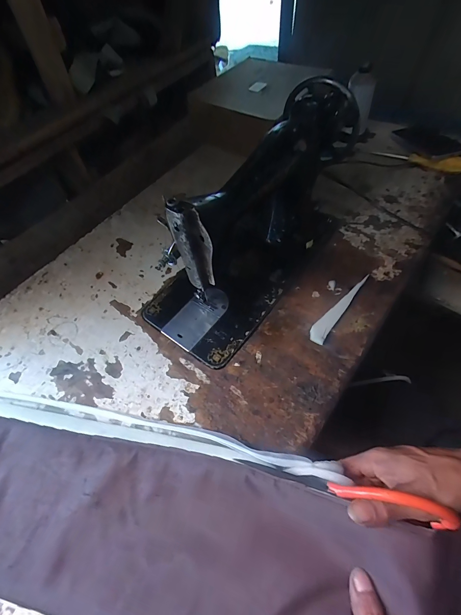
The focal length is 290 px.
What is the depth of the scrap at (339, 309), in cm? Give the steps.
Endpoints: (367, 274), (319, 345)
Real span ≈ 13.1 cm
Apparent span = √((367 - 319)² + (345 - 274)²) = 86 px
Distance from the camera = focal length × real span / apparent span = 290 × 13.1 / 86 = 44.2 cm
